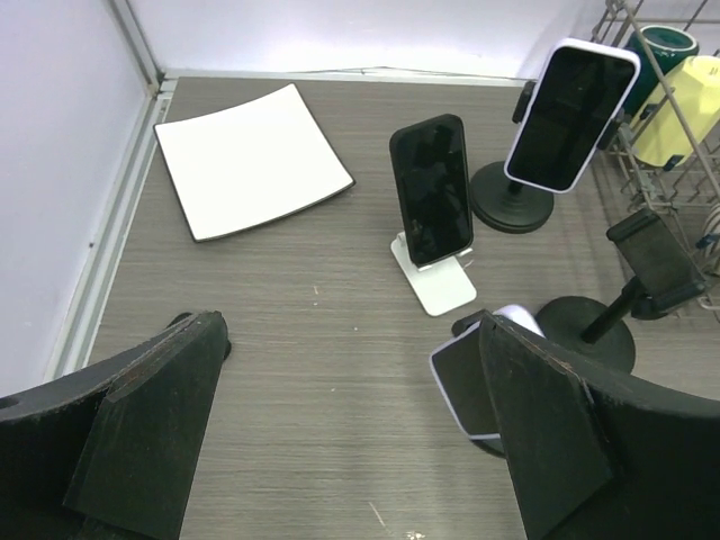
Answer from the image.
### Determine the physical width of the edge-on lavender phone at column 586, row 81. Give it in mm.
Approximately 74 millimetres

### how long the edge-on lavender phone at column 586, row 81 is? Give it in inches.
Approximately 5.8 inches

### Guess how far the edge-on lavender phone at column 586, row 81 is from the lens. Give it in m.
Approximately 0.382 metres

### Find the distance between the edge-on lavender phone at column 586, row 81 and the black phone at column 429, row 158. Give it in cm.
Approximately 14.9 centimetres

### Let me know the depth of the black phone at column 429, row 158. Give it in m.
Approximately 0.418 metres

